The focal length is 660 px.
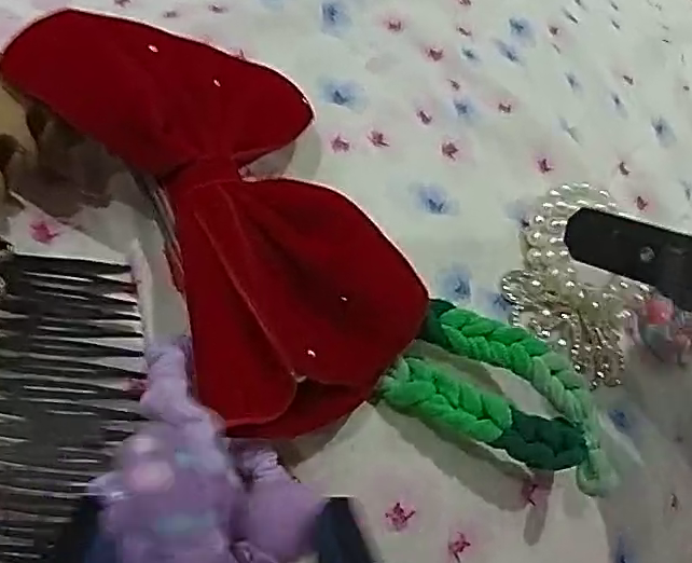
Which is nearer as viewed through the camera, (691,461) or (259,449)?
(259,449)

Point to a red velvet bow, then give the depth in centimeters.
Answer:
(245, 220), 15.6 centimeters

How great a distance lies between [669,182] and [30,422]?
298 millimetres

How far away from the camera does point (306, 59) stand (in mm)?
234

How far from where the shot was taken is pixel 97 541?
0.303 ft

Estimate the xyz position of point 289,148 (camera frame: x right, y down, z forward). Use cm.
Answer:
(-1.7, -4.2, 20.6)

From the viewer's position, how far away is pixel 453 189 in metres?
0.227

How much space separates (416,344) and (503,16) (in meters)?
0.207

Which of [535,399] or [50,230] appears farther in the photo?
[535,399]

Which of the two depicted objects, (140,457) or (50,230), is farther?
(50,230)

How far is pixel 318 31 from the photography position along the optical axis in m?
0.245

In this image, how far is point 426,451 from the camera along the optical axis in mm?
167

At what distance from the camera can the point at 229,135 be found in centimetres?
17.4

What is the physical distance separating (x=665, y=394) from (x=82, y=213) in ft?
0.658

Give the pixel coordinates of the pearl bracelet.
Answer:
(557,274)

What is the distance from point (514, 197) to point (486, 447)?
0.101m

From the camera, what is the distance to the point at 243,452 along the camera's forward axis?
129mm

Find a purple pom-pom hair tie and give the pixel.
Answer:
(185,554)

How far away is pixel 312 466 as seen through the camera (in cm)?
15.7

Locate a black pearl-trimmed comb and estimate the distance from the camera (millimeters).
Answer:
[29, 414], 118 millimeters

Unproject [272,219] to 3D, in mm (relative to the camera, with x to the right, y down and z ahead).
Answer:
(-18, -15, 161)

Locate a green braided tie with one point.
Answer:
(503, 382)
